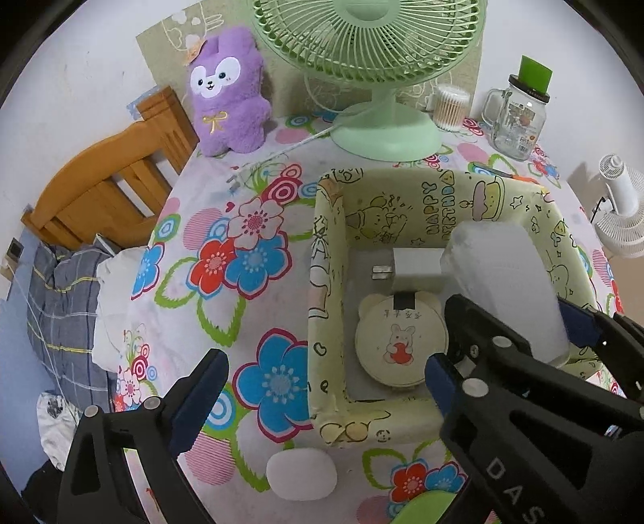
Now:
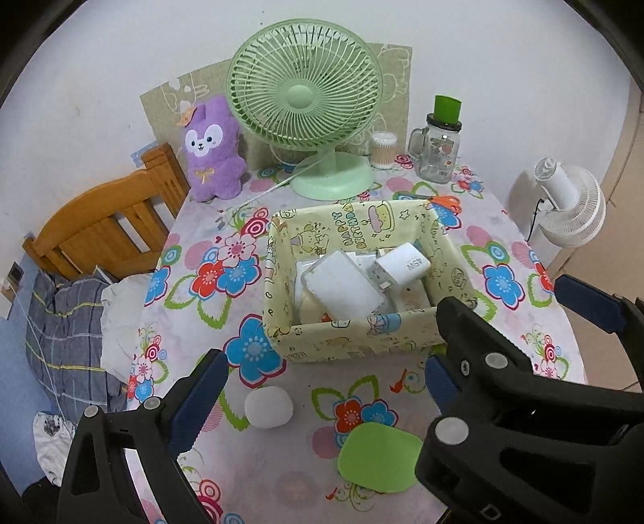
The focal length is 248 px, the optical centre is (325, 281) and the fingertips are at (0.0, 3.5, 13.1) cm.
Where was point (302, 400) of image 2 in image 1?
[350, 463]
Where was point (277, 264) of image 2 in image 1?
[329, 255]
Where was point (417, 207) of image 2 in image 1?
[532, 194]
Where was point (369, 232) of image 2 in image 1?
[466, 219]
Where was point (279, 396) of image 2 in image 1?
[317, 463]
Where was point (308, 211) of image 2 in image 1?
[380, 175]
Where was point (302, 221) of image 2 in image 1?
[369, 191]
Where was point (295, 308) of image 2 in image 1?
[347, 327]
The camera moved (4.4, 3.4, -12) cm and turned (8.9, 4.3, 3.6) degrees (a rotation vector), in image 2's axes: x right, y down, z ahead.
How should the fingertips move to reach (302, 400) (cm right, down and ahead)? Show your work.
Same point in image 1: (350, 463)
Lens distortion: too large to triangulate
Depth ≈ 25.7 cm
Right of the camera ≈ -2.5 cm
Down from the camera ≈ 13.3 cm
Offset = (right, down, depth) - fingertips = (-2.5, 13.3, 25.7) - (0.0, 3.5, 13.1) = (-2.5, 9.8, 12.6) cm
If I closed now, would that point be between the fingertips? no
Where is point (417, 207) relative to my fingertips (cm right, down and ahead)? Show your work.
Same point in image 1: (532, 194)
Lens distortion: too large to triangulate
Depth ≈ 28.8 cm
Right of the camera ≈ 11.7 cm
Down from the camera ≈ -9.4 cm
Offset = (right, down, depth) - fingertips = (11.7, -9.4, 28.8) - (0.0, 3.5, 13.1) = (11.7, -12.9, 15.7) cm
If I closed now, would that point be between the fingertips? no
